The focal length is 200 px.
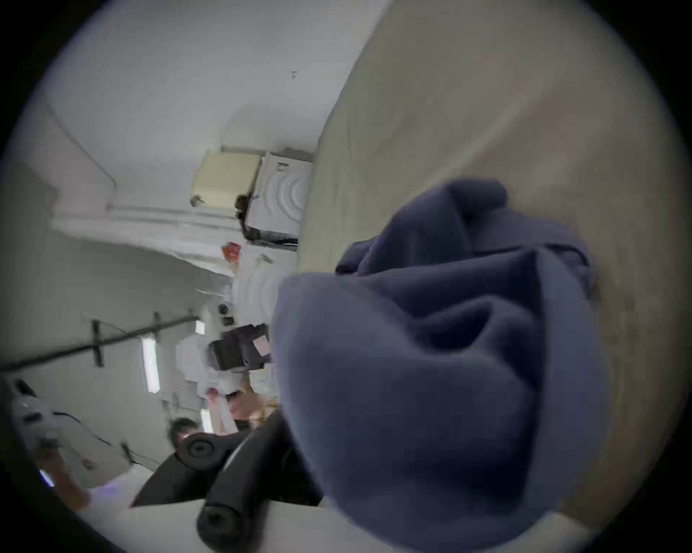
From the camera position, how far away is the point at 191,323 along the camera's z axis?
2400 millimetres

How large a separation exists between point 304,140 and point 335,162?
1003 millimetres

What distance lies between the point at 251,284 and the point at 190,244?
4.465 ft

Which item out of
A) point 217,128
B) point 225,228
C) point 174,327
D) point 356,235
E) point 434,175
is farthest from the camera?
point 174,327

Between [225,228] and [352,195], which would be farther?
[225,228]

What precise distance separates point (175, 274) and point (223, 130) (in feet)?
8.005

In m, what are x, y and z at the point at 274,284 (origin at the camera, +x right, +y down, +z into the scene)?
(-0.410, 0.041, 1.123)

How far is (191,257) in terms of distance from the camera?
2.087 meters

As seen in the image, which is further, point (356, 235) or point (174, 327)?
point (174, 327)

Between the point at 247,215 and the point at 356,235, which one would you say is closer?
the point at 356,235

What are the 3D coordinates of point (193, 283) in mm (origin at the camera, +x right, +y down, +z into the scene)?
(-2250, 89, 2473)

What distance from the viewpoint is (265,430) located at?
0.065 m

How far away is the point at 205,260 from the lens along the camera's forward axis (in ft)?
7.188

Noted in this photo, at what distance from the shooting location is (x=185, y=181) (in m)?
1.487

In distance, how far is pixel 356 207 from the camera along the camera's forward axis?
0.240 meters

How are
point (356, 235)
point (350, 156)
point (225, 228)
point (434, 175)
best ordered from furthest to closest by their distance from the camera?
point (225, 228), point (350, 156), point (356, 235), point (434, 175)

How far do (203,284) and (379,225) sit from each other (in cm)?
316.6

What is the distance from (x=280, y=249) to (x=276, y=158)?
66.0 cm

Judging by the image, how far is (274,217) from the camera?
115.8 cm

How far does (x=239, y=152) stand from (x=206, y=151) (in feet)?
0.948

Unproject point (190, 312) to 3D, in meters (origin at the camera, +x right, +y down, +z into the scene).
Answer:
(-2.277, 0.517, 2.415)

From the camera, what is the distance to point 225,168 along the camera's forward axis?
3.924 ft

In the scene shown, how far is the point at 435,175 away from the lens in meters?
0.108
